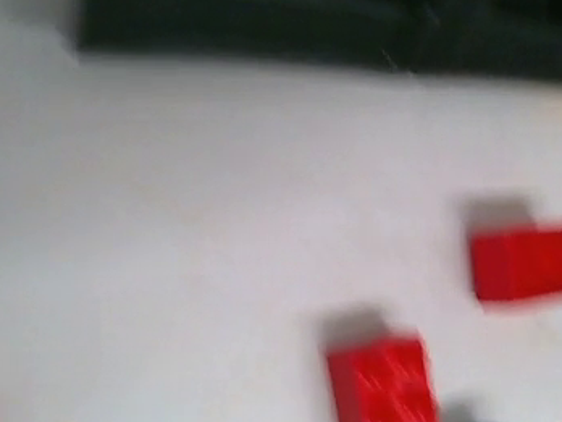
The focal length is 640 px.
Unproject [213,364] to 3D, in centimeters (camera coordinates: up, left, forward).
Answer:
(-5.0, 2.2, 20.6)

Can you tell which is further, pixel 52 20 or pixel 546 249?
pixel 546 249

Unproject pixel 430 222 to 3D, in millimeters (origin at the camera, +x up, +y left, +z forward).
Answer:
(-5, -61, 259)

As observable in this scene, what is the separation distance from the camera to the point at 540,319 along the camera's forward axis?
284 mm

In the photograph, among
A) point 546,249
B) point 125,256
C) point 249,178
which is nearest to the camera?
point 125,256

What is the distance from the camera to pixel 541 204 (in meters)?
0.29

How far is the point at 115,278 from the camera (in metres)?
0.20

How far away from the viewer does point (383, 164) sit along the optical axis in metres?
0.25

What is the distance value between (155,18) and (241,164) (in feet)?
0.21

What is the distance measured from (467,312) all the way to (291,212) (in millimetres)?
92

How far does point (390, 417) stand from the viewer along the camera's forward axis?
214 millimetres

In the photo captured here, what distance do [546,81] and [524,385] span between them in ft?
0.43

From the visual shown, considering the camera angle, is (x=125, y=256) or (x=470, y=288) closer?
(x=125, y=256)

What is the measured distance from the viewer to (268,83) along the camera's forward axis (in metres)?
0.23

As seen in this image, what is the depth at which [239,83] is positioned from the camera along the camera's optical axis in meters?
0.22

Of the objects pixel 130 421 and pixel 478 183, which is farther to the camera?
pixel 478 183

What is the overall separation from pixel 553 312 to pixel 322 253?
129mm

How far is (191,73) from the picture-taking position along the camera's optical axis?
0.705 ft

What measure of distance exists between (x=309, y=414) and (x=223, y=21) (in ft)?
0.44

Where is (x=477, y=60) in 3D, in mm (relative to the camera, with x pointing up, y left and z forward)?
(55, -72, 230)

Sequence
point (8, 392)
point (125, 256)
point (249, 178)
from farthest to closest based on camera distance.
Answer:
1. point (249, 178)
2. point (125, 256)
3. point (8, 392)

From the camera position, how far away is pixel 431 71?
0.739ft

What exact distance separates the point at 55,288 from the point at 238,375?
0.07 metres
